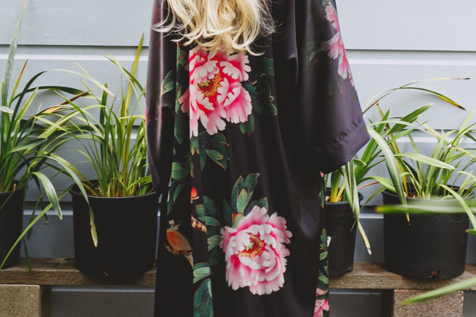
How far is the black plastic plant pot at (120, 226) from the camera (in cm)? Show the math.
Endpoints: (114, 197), (114, 276)
Real size ~ 20.3 cm
Size in pixels = 276 - 197 = 79 px
Focal length ~ 640 px
Distance from the camera = focal length * real size / size in pixels = 640 * 20.3 / 79 = 164.5 cm
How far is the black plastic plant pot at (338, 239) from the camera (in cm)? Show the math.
Endpoints: (338, 201), (344, 275)
Real size ~ 19.1 cm
Size in pixels = sqrt((344 - 338)**2 + (275 - 201)**2) = 74 px
Distance from the camera = focal length * real size / size in pixels = 640 * 19.1 / 74 = 165.2 cm
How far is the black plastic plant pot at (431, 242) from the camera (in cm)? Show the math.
Endpoints: (383, 246), (467, 246)
Real size ~ 21.7 cm
Size in pixels = 467 - 383 = 84 px
Distance from the camera = focal length * real size / size in pixels = 640 * 21.7 / 84 = 165.3 cm
